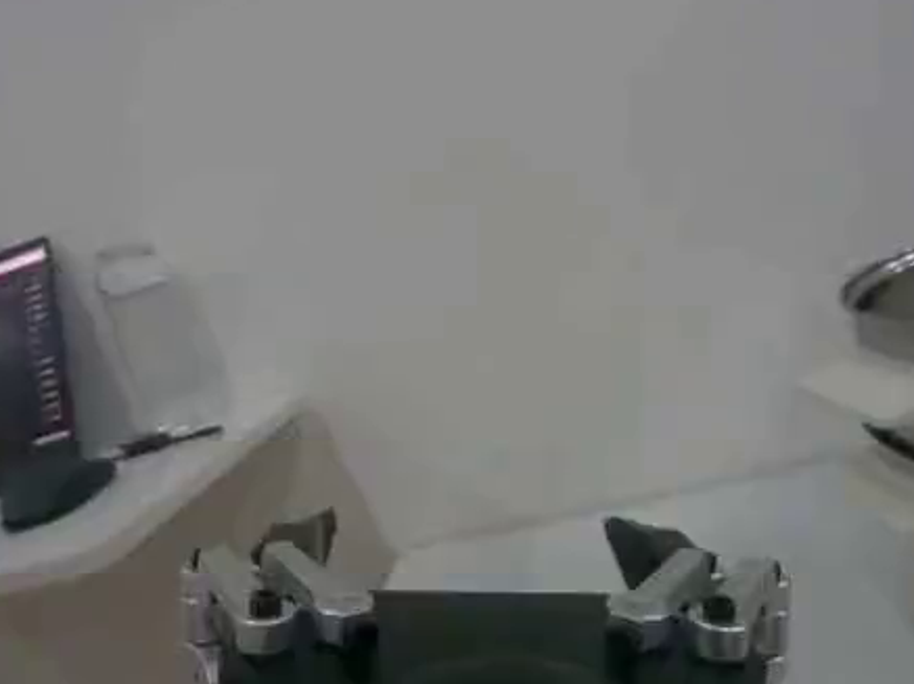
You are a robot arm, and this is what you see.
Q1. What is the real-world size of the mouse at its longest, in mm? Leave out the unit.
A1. 96

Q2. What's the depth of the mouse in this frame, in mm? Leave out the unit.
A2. 539

